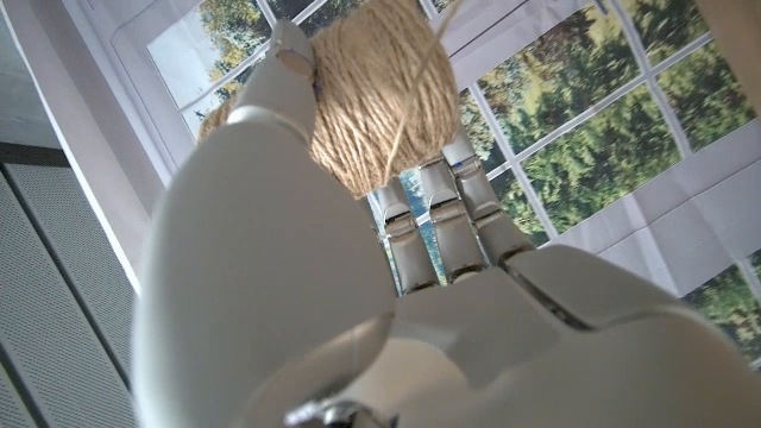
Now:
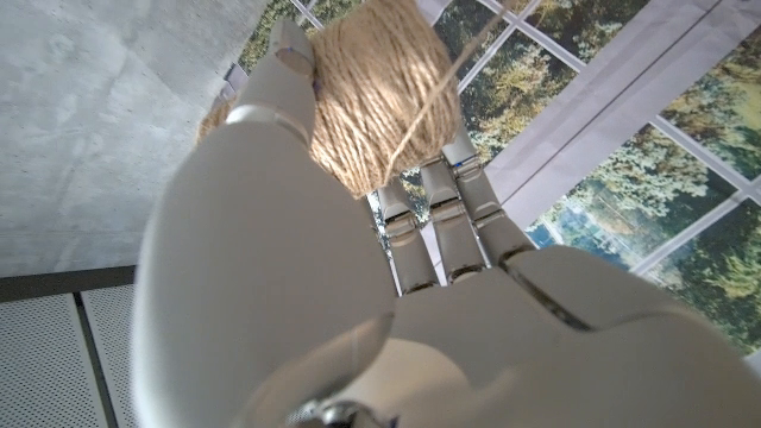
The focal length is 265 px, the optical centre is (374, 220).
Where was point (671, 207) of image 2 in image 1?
hidden
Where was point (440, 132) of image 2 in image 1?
moved
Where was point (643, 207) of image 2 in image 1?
hidden
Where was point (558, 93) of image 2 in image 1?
hidden
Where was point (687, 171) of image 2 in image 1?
[482, 138]
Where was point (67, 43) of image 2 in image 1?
out of view
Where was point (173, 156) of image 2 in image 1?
out of view
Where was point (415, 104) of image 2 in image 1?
moved
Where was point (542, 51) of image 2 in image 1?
out of view
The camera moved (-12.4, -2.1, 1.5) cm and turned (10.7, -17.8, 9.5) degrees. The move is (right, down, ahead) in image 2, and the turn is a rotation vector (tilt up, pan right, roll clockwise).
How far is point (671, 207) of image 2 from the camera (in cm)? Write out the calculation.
In image 1: hidden, so can't triangulate
Depth ~ 31.9 cm
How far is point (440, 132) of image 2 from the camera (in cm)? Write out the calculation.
In image 1: it moved, so can't triangulate
Depth ~ 10.3 cm
